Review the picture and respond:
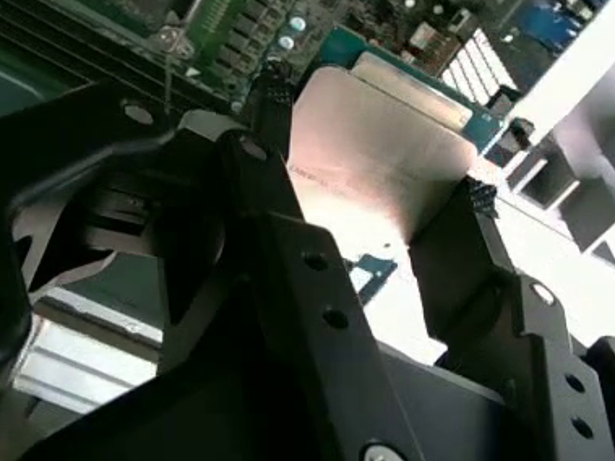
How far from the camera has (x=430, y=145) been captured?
5.74 inches

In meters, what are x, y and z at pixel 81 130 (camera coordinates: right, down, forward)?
(-0.033, -0.015, 0.095)

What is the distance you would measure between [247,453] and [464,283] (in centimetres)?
7.6

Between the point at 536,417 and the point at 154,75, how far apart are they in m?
0.324

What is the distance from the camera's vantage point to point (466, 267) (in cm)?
13.4

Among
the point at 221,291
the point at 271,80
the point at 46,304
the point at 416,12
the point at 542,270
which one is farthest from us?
the point at 542,270

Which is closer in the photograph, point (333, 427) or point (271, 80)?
point (333, 427)

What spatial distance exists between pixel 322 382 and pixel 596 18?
173 millimetres

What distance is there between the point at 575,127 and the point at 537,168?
2.01 inches

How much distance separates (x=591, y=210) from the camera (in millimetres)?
411

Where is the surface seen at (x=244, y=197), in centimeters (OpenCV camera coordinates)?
(-0.9, -0.5, 9.7)

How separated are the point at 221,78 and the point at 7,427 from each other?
0.320m

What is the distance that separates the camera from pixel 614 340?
11.2cm

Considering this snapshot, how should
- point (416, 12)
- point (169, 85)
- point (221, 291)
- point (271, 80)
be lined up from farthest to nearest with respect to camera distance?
point (169, 85) > point (416, 12) > point (271, 80) > point (221, 291)

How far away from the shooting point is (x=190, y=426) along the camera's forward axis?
0.221 ft

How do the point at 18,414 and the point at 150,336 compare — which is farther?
the point at 150,336

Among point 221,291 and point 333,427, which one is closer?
point 333,427

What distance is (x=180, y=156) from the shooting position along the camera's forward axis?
0.366 feet

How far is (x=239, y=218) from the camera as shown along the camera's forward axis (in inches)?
3.65

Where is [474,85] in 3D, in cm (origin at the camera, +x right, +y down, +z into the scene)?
(7.5, -6.5, 28.4)

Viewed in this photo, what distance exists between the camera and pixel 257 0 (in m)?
0.336

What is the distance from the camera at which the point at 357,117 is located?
14.0 cm
